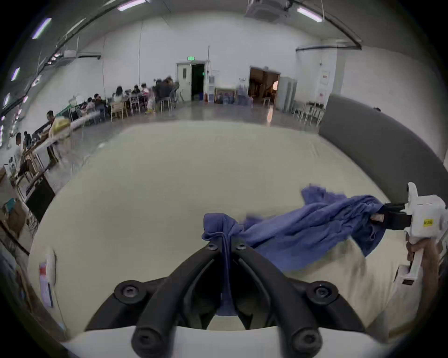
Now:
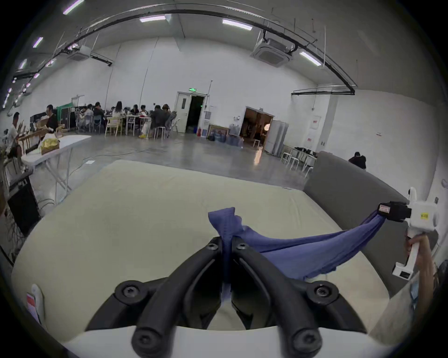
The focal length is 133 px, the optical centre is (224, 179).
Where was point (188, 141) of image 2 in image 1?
[196, 107]
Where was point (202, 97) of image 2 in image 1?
[202, 64]
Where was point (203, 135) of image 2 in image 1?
[210, 100]
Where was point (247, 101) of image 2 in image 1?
[250, 61]
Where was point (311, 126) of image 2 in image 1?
[321, 81]
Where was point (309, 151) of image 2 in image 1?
[322, 106]
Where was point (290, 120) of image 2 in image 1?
[298, 76]
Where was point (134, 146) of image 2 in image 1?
[142, 122]
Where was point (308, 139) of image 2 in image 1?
[320, 94]
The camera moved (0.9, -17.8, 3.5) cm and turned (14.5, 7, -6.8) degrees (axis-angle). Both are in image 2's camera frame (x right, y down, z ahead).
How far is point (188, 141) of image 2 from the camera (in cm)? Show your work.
Same point in image 1: (196, 107)
Lens distortion: too large to triangulate
Estimated depth ≈ 497.4 cm
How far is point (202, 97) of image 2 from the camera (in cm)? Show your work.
Same point in image 1: (202, 64)
Lens distortion: too large to triangulate
Estimated depth ≈ 588.9 cm
